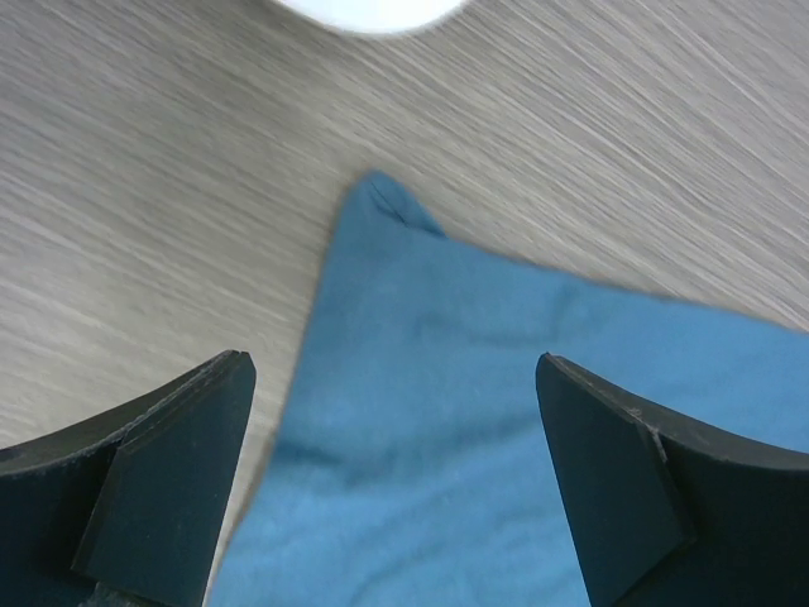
gap between jaw tips and the blue cloth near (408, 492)? Roughly is fine. Use a full sentence. -> The gap from the gripper tips to the blue cloth is around 5 inches.
